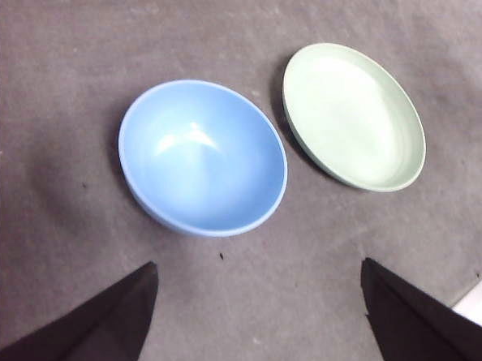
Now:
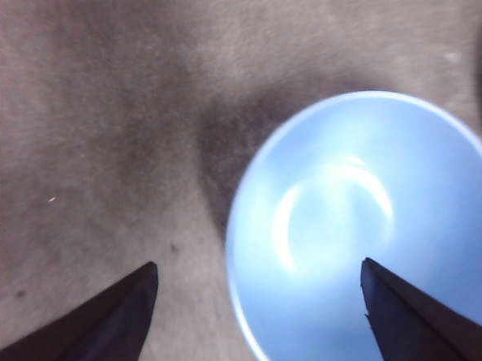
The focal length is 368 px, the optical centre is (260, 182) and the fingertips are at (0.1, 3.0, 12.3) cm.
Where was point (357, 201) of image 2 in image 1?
[202, 152]
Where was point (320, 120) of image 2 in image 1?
[171, 95]
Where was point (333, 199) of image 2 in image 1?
[187, 151]
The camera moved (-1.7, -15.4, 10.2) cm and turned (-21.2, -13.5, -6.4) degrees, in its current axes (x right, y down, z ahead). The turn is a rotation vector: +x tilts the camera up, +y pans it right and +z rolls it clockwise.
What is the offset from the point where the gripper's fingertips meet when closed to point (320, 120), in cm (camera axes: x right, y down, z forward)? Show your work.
In image 1: (171, 95)
Lens distortion: small
With the camera's turn undone = (171, 95) rotated by (21.2, 13.5, 6.4) degrees = (273, -72)
Disparity in y = -72 - 120 = -192 px
Pixels from centre = -72 - 182 = -254 px
Depth = (focal length × move down - pixels from centre × move ahead) / disparity = (368 × (-15.4) - (-254) × 10.2) / (-192) = (-5667.2 - (-2590.8)) / (-192) = -3076.4 / (-192) = 16.0 cm
Right of the camera = (x - centre x) × depth / focal length = (320 - 260) × 16.0 / 368 = 2.6 cm
Down from the camera = (y - centre y) × depth / focal length = (120 - 182) × 16.0 / 368 = -2.7 cm
Offset = (right, down, depth) - fingertips = (2.6, -2.7, 16.0) - (0.1, 3.0, 12.3) = (2.5, -5.7, 3.7) cm
Between the fingers? no
